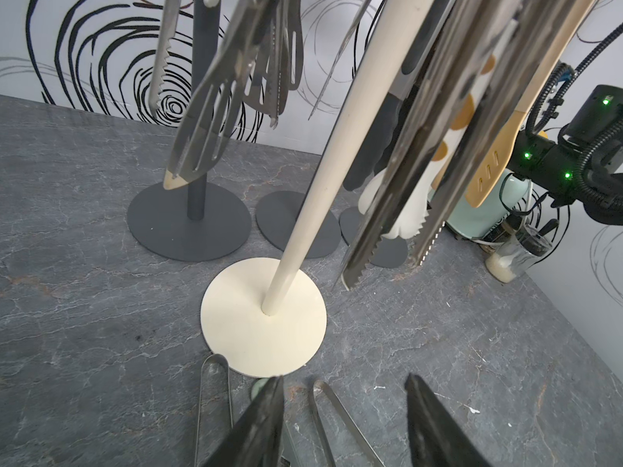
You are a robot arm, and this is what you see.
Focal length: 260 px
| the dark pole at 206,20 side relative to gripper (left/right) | left |
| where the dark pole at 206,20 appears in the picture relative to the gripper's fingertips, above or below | above |
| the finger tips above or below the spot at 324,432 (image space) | above |
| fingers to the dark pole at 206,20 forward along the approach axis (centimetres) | 19.3 |
